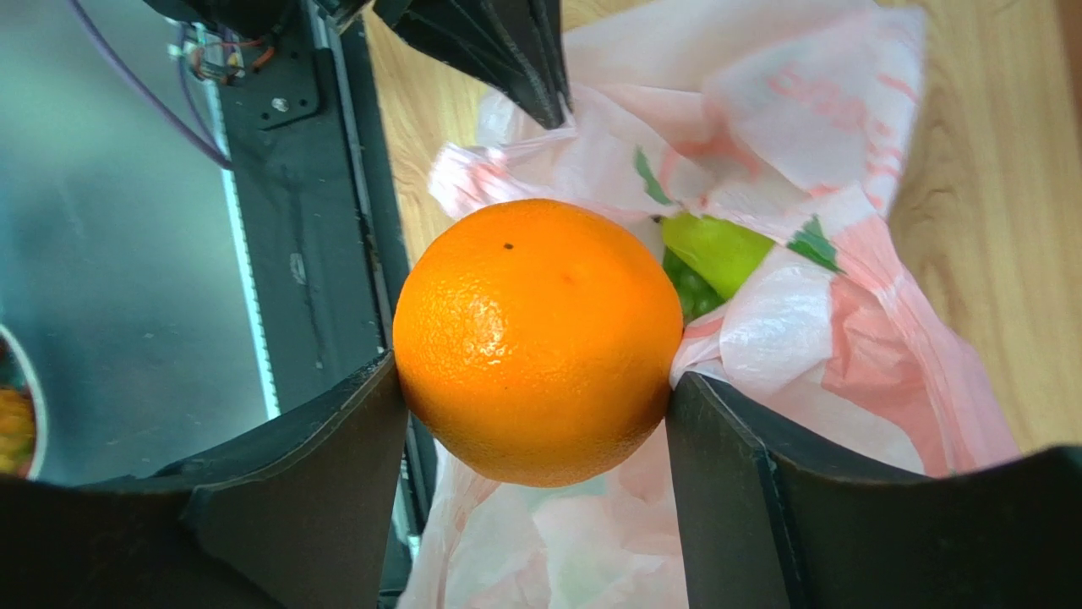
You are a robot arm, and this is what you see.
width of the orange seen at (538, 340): 2.5 in
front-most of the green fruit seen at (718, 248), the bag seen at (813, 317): the bag
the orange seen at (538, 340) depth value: 4.5 in
